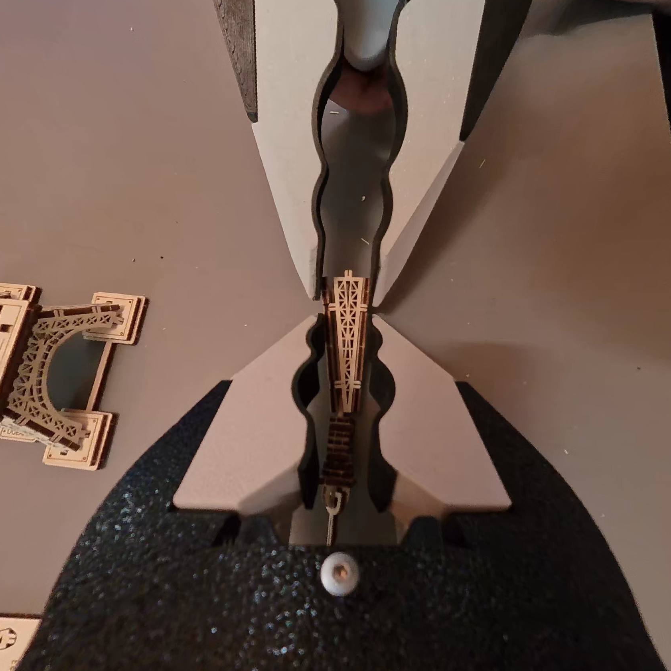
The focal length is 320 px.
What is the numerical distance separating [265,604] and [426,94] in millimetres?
138

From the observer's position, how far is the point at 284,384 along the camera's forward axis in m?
0.094

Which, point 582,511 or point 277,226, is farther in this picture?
point 277,226

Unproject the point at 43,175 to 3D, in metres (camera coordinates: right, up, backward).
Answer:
(-0.169, 0.092, -0.197)

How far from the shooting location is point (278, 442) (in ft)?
0.248

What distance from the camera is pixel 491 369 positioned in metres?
0.149

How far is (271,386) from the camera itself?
0.307 ft

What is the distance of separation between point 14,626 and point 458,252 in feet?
0.840

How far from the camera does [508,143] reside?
7.23 inches

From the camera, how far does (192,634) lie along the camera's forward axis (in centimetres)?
4.2

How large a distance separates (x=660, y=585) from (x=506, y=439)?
123mm

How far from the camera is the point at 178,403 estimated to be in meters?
0.153

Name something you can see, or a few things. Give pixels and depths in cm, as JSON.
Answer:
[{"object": "grey table", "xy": [105, 157], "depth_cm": 19.8}, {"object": "tower", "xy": [345, 356], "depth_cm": 13.9}]

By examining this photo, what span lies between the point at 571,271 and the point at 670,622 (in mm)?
151

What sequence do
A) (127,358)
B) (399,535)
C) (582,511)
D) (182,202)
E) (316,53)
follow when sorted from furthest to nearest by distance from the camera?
(182,202), (127,358), (399,535), (316,53), (582,511)

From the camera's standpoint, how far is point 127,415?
6.03 inches

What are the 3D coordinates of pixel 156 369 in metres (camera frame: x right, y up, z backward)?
(-0.087, -0.018, -0.159)

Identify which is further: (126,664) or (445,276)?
(445,276)
